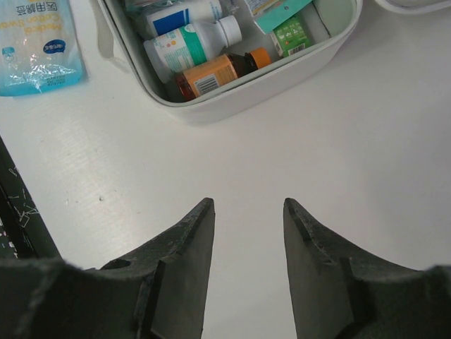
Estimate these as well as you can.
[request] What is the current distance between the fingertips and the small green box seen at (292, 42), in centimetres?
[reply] 24.6
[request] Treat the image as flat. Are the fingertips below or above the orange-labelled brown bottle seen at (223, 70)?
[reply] below
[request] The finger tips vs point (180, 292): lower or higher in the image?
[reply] higher
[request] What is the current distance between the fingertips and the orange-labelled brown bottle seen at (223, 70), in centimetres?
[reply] 19.7
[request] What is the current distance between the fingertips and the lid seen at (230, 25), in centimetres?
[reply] 24.2
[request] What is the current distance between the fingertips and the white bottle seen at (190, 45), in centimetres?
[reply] 22.1
